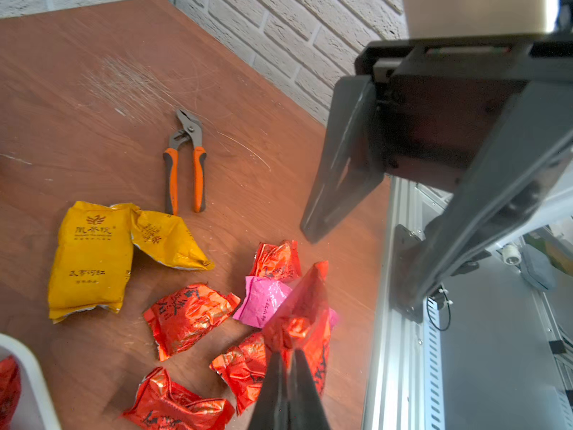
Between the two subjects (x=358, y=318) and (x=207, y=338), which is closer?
(x=207, y=338)

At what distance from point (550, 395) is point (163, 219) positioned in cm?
79.0

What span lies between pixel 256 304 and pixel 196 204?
0.507ft

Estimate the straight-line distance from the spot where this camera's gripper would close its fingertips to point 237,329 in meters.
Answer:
0.216

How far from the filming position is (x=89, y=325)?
0.772 ft

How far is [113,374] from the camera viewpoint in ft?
0.739

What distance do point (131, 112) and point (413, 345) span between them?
570mm

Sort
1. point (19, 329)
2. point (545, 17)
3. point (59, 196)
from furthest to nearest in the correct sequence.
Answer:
point (59, 196), point (19, 329), point (545, 17)

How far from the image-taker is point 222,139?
42.7cm

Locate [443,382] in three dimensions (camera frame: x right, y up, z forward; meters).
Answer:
(0.256, -0.255, 0.383)

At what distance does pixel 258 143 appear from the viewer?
46.1 cm

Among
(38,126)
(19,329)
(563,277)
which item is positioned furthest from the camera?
(563,277)

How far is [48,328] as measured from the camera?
0.223m

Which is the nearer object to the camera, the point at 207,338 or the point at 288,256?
the point at 207,338

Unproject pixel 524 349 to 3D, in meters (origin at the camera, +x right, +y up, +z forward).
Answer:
(0.527, -0.278, 0.517)

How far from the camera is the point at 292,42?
1.882ft

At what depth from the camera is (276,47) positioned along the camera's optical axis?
59.4cm

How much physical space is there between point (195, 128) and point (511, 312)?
795 millimetres

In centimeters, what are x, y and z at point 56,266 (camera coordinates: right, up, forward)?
(-21.7, -4.5, 22.8)

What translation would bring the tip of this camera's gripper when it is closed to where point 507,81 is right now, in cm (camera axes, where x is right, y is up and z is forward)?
(7.9, 9.7, -0.8)

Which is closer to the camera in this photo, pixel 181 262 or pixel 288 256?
pixel 181 262

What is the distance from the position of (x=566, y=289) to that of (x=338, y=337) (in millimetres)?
943

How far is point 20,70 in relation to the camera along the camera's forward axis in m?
0.336

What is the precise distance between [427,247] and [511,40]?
3.24 inches

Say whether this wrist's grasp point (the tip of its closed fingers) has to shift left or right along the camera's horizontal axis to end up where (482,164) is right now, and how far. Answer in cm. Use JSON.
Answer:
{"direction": "right", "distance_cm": 6.5}

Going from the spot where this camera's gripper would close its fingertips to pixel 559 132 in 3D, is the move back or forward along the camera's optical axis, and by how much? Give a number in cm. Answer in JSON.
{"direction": "back", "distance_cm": 2.3}

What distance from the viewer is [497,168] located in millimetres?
77
